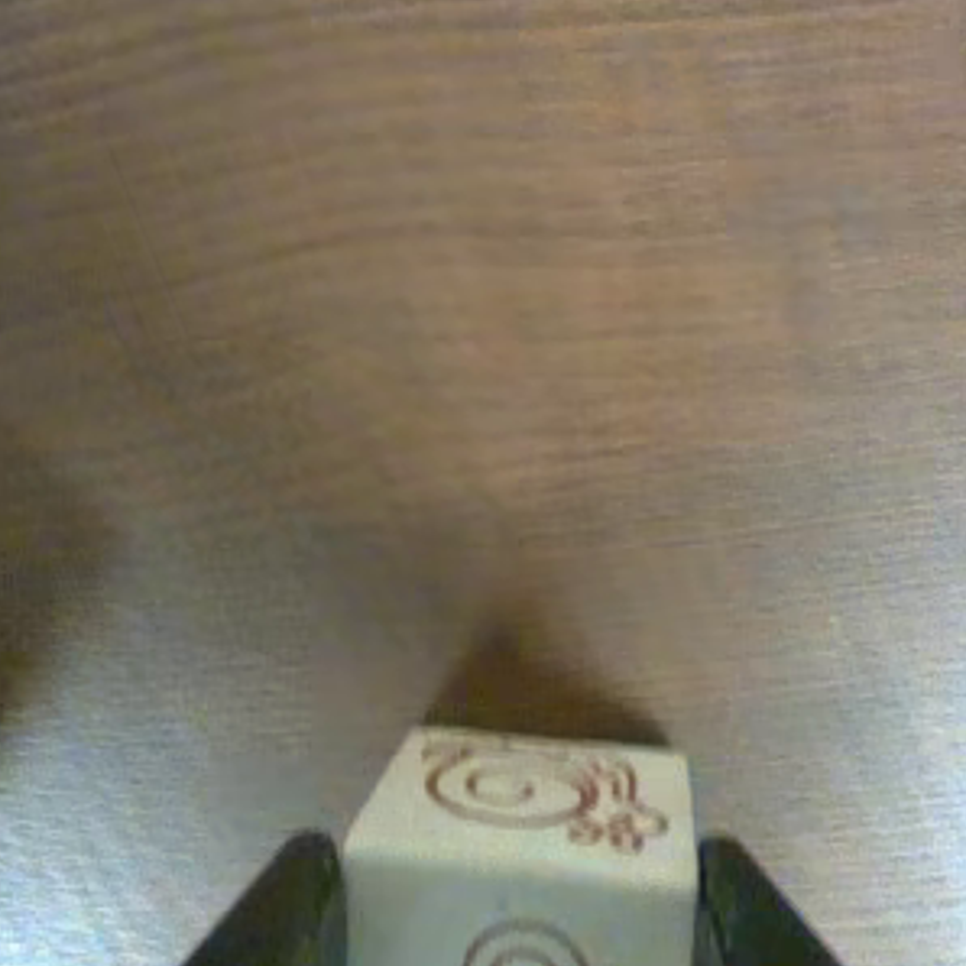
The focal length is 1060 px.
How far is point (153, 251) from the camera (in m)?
0.11
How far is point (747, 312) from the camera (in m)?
0.11
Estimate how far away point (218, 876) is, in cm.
12.3
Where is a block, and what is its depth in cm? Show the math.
Position in the image: (523, 844)
Endpoints: (347, 910), (694, 915)
Span in the image = √((694 - 347)² + (915 - 910)²) = 347 px
True span ≈ 2.7 cm
Depth = focal length × true span / span in the image = 1060 × 2.7 / 347 = 8.2 cm
